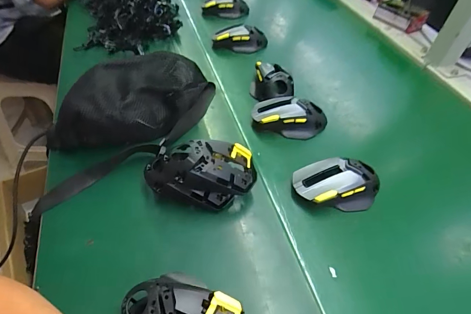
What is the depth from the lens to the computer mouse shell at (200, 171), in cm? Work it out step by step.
Opposite edges: (146, 164), (255, 181)
Real size across the line of sight: about 14.2 cm
Apparent size = sqrt((255 - 146)^2 + (181 - 164)^2) = 110 px
Focal length: about 320 px
Distance from the camera = focal length * real size / apparent size = 320 * 14.2 / 110 = 41.3 cm
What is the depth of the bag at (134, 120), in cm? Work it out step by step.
Opposite edges: (37, 200), (209, 105)
Real size across the line of sight: about 30.1 cm
Apparent size = sqrt((209 - 37)^2 + (200 - 105)^2) = 196 px
Distance from the camera = focal length * real size / apparent size = 320 * 30.1 / 196 = 49.1 cm
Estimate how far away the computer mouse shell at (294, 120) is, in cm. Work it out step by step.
Opposite edges: (252, 109), (326, 125)
Real size across the line of sight: about 12.1 cm
Apparent size = sqrt((326 - 252)^2 + (125 - 109)^2) = 76 px
Distance from the camera = focal length * real size / apparent size = 320 * 12.1 / 76 = 50.9 cm
